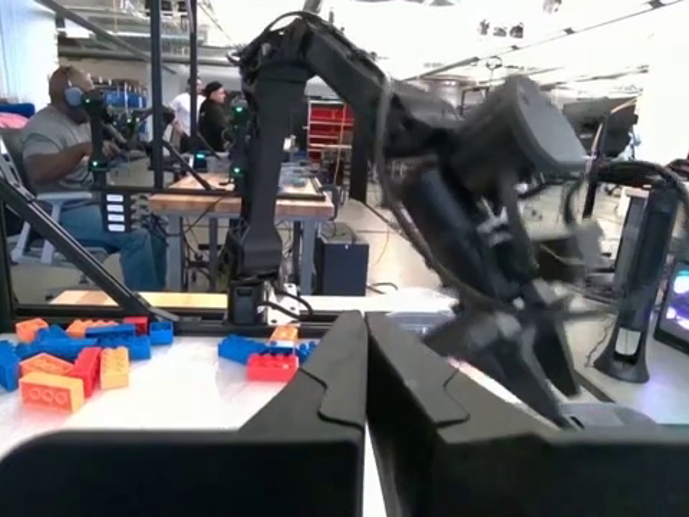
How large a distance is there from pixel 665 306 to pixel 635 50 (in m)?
2.483

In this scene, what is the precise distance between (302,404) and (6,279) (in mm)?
760

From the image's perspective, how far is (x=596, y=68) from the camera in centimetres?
444.9

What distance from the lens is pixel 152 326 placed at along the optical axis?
2.161 ft

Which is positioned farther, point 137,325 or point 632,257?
point 632,257

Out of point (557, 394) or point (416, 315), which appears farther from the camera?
point (416, 315)

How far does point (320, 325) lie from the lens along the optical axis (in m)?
0.735

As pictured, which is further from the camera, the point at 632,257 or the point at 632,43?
the point at 632,43

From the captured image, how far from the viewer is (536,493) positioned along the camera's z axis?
39 mm

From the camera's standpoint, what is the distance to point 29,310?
0.699m

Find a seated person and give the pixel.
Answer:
(82,144)

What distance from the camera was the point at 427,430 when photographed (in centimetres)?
6.2

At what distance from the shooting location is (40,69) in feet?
13.188

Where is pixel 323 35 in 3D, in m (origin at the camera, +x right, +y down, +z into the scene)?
(-0.023, -0.237, 0.491)

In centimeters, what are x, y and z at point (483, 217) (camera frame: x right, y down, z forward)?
(10.5, -3.1, 36.3)

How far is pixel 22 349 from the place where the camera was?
0.549m

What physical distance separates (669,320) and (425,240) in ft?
11.203

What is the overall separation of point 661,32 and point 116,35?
4.819 meters
